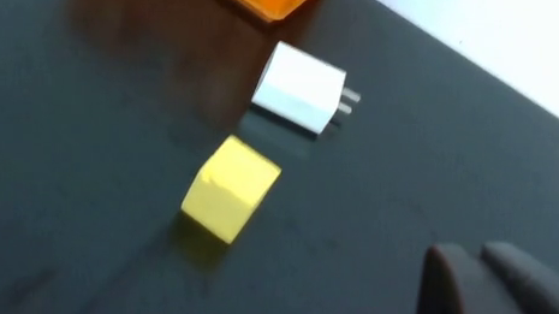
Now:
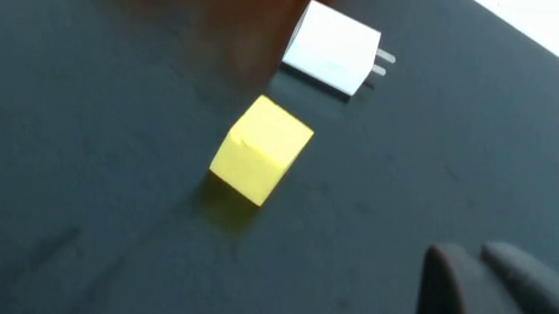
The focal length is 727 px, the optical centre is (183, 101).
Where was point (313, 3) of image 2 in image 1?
[280, 45]
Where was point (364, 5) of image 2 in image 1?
[331, 45]
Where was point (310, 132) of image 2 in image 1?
[278, 170]
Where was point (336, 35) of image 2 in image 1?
[302, 76]
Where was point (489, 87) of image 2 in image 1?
[452, 123]
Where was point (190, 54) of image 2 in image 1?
[162, 96]
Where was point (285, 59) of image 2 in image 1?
[254, 99]
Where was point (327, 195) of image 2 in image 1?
[296, 231]
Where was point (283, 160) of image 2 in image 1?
[251, 198]
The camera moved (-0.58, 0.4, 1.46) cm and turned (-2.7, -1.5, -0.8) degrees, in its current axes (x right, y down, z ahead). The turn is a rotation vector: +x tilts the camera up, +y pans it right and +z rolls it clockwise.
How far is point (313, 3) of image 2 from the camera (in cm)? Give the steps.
In image 1: (280, 45)
Lens distortion: small
With the camera's turn undone = (280, 45) rotated by (2.7, 1.5, 0.8) degrees = (301, 12)
Shift in x = 301 − 313 = -12 px
Pixels from centre = 301 − 183 = 118 px
Depth = (focal length × move right − pixels from centre × move ahead) / shift = (727 × (-0.58) − 118 × 1.46) / (-12) = (-421.66 − 172.28) / (-12) = -593.94 / (-12) = 49.5 cm
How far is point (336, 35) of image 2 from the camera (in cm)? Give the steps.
In image 1: (302, 76)
Lens distortion: small
With the camera's turn undone = (302, 76) rotated by (2.7, 1.5, 0.8) degrees = (323, 43)
Shift in x = 323 − 336 = -13 px
Pixels from centre = 323 − 183 = 140 px
Depth = (focal length × move right − pixels from centre × move ahead) / shift = (727 × (-0.58) − 140 × 1.46) / (-13) = (-421.66 − 204.4) / (-13) = -626.06 / (-13) = 48.2 cm
